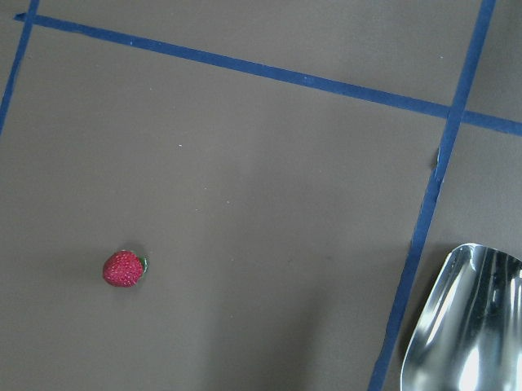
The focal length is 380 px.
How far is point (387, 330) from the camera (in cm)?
29.8
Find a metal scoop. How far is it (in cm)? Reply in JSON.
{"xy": [465, 348], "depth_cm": 27.2}
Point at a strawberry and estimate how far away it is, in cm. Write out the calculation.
Pixel: (124, 268)
Opposite edges: (107, 260), (140, 277)
Size in pixels = sqrt((140 - 107)**2 + (277 - 260)**2) = 37 px
Real size ~ 3.1 cm
Distance from the camera = focal length * real size / size in pixels = 380 * 3.1 / 37 = 31.8 cm
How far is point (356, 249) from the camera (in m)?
0.305
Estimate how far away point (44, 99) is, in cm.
36.0
